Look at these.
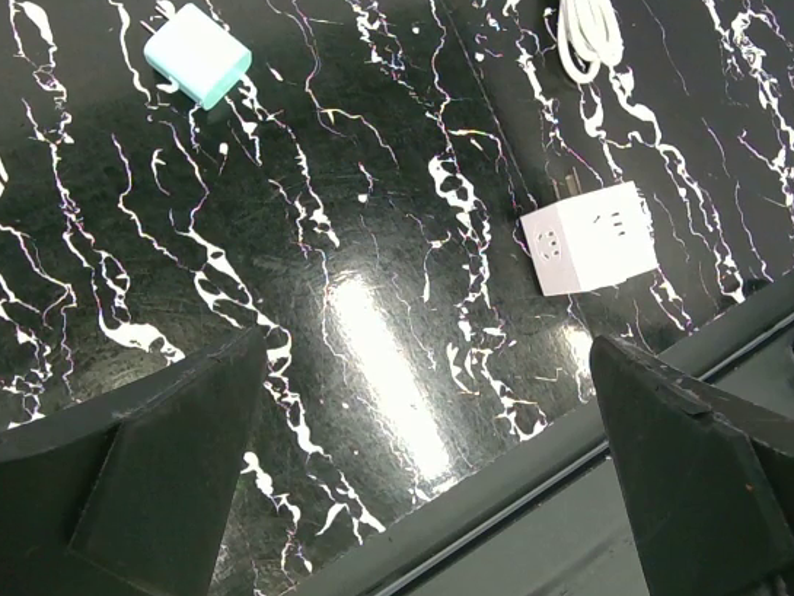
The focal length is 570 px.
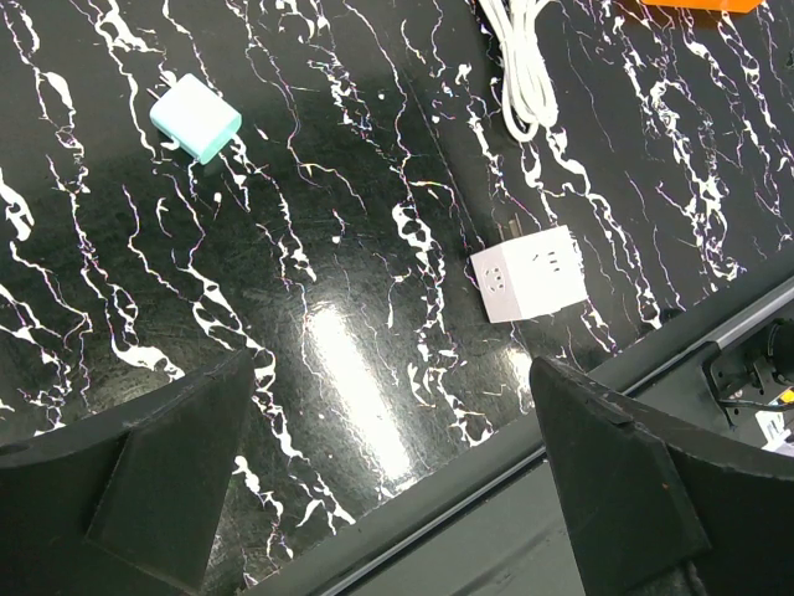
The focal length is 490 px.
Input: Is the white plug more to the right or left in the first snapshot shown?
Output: right
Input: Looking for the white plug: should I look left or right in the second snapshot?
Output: right
